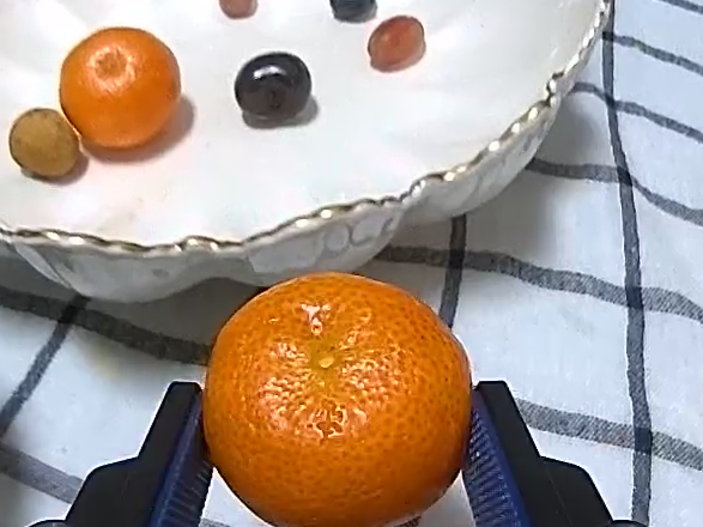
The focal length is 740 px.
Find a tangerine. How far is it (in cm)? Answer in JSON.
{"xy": [122, 76], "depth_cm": 25.3}
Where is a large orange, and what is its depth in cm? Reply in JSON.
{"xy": [335, 383], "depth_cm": 10.3}
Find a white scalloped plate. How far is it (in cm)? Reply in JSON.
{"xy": [229, 200], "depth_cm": 25.3}
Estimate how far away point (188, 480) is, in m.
0.102
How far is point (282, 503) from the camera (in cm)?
10.2
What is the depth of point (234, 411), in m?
0.107
